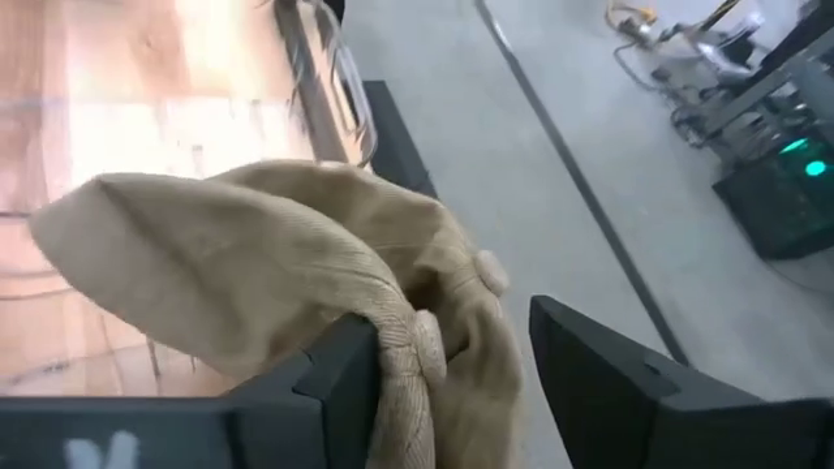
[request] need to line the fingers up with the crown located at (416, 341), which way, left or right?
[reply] Easy: left.
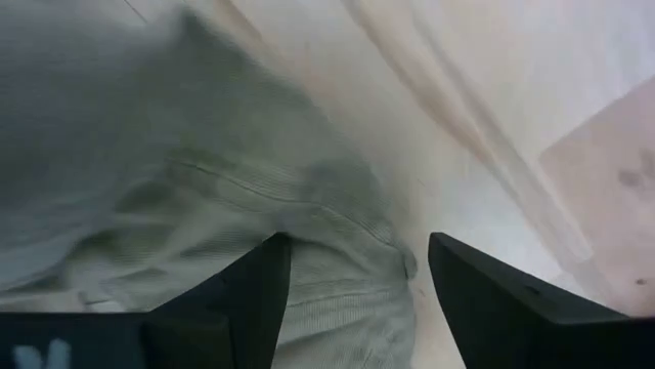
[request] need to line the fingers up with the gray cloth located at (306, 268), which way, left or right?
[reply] Easy: left.
